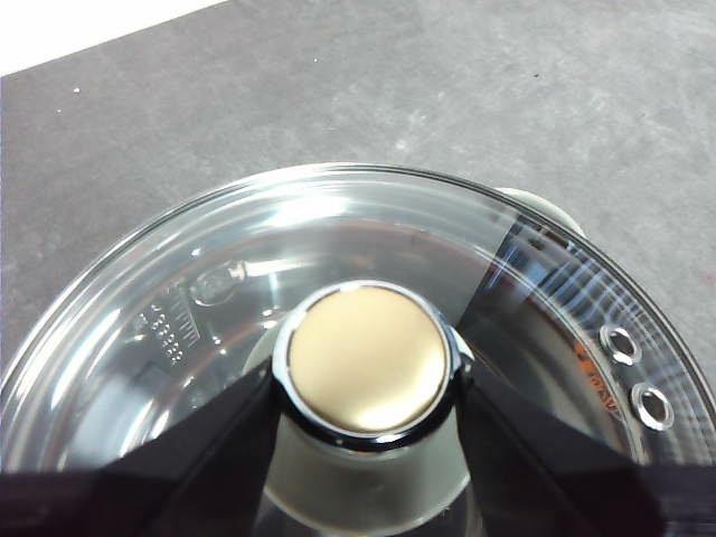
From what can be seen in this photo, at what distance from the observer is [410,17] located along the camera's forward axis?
55.9 cm

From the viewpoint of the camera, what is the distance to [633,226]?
1.358 feet

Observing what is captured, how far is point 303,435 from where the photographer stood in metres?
0.110

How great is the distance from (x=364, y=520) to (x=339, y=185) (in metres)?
0.140

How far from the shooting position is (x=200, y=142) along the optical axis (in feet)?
1.399

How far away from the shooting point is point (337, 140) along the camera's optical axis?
44.2cm

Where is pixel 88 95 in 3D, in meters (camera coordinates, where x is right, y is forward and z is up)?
(-0.243, 0.447, 0.152)

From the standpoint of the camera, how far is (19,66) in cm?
46.0

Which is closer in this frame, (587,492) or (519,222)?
(587,492)

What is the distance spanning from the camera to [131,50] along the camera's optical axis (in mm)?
488

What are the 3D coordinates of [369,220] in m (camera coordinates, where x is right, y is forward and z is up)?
(0.001, 0.223, 0.021)

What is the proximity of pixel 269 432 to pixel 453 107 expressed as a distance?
0.423 metres

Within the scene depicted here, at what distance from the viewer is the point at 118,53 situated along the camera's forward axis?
48.4cm

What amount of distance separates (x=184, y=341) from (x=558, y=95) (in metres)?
0.443

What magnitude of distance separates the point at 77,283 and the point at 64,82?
14.48 inches

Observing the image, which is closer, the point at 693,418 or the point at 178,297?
the point at 693,418

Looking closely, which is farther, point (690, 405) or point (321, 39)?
point (321, 39)

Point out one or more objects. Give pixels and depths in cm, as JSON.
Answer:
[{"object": "lid", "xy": [213, 269], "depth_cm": 20.8}]
